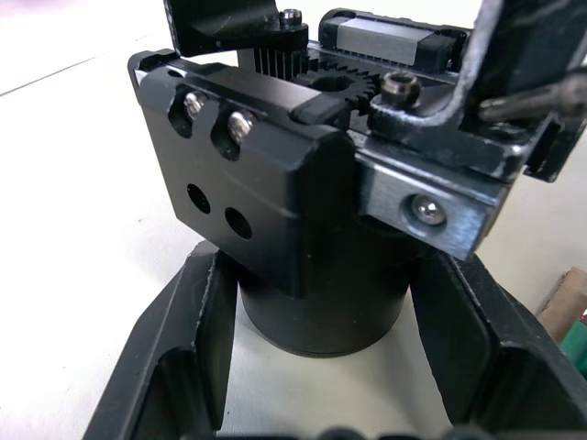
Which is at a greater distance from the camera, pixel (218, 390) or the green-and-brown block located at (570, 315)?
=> the green-and-brown block located at (570, 315)
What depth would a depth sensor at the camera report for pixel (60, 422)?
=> 8.3 cm
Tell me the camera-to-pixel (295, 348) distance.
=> 8.5 cm
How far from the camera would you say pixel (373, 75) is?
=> 6.9 cm
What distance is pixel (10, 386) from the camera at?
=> 8.9 cm
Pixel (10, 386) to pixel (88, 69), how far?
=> 20.3 cm
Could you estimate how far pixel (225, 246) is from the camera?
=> 7.0 cm
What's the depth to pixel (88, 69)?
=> 22.6 cm
